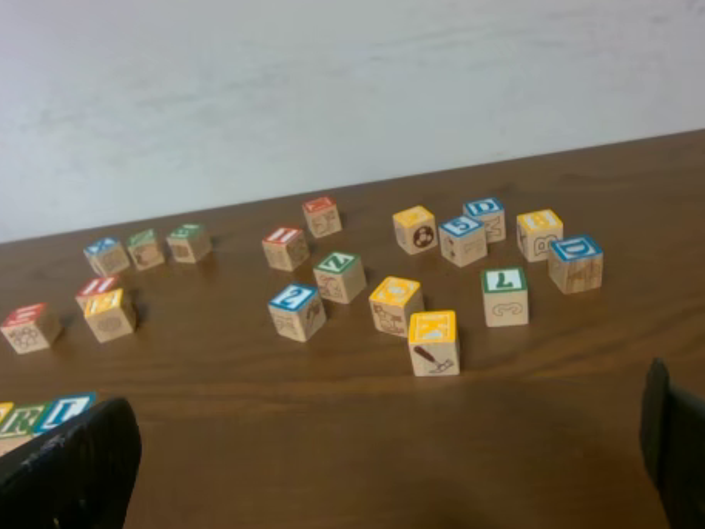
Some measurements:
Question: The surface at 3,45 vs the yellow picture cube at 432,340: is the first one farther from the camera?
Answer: yes

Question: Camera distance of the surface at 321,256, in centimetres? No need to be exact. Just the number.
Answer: 49

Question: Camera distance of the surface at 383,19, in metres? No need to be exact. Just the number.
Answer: 0.52

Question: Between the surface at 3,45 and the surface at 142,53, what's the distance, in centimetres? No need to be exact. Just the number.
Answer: 15

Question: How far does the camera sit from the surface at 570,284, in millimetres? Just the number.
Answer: 365

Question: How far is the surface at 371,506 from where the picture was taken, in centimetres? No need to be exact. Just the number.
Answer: 26

